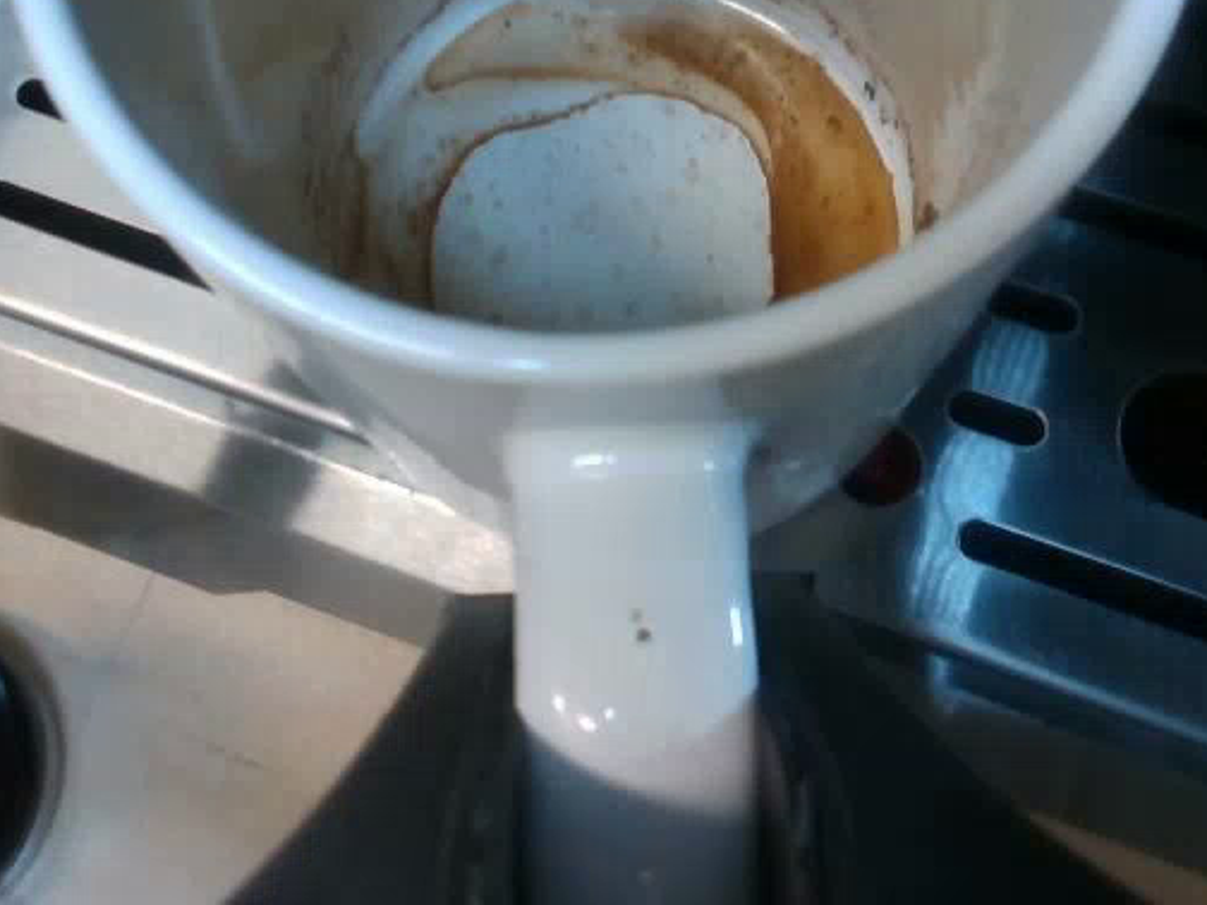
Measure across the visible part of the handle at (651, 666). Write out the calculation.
True span: about 1.5 cm
Endpoints: (515, 670), (754, 663)
Span in the image = sqrt((754 - 515)^2 + (670 - 663)^2) = 239 px
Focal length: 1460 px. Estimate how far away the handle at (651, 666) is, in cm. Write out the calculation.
Depth = focal length * true span / span in the image = 1460 * 1.5 / 239 = 9.2 cm
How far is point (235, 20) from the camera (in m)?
0.133
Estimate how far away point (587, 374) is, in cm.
8.8
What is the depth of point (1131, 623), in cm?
18.1
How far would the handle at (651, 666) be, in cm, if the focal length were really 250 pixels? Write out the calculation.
Depth = focal length * true span / span in the image = 250 * 1.5 / 239 = 1.6 cm
